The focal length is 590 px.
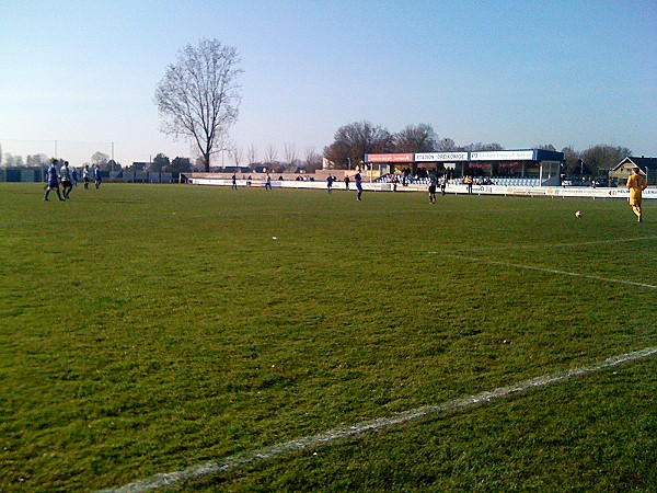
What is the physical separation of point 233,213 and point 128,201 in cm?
1027

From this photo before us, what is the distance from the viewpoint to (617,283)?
9.36m

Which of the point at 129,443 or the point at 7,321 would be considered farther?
the point at 7,321

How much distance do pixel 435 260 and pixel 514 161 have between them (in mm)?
71732

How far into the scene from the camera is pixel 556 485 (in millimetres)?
3273

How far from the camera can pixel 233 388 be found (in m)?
4.64

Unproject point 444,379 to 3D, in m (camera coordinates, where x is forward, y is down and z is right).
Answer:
(4.91, 1.10, 0.96)

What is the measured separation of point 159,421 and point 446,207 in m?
28.9

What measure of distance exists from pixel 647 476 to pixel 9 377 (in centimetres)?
454

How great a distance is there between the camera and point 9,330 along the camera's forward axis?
19.6 ft

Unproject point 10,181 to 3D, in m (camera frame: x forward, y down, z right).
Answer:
(74.88, -8.23, -40.20)

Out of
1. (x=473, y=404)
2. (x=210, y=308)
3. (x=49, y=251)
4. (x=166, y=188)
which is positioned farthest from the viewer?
(x=166, y=188)

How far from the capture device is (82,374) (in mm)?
4828

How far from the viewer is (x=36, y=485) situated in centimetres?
313

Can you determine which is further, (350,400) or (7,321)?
(7,321)

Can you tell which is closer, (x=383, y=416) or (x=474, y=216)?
(x=383, y=416)

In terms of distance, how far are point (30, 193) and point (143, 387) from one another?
38.6 m

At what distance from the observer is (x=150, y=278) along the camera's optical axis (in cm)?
909

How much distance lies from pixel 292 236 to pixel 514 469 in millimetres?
12509

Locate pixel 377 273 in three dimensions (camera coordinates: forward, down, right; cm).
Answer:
(1000, 45, 82)

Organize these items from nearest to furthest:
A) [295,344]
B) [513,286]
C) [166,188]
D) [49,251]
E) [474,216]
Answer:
1. [295,344]
2. [513,286]
3. [49,251]
4. [474,216]
5. [166,188]

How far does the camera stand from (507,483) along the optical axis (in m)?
3.30

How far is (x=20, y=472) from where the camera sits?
10.7 feet
